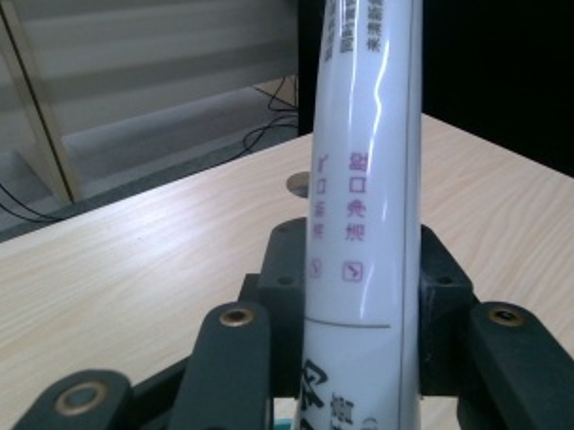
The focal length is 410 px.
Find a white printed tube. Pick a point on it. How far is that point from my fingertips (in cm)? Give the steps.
Where the fingertips would meet: at (344, 253), depth ≈ 11.4 cm
White printed tube: at (357, 400), depth ≈ 7.3 cm
Ahead = object depth − fingertip depth = 7.3 − 11.4 = -4.1 cm
Right of the fingertips ≈ -0.1 cm
Down from the fingertips ≈ 2.4 cm
Distance = √(ahead² + right² + down²) = √((-4.1)² + (-0.1)² + 2.4²) = 4.8 cm
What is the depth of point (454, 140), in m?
0.52
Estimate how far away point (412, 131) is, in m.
0.08
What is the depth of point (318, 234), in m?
0.08
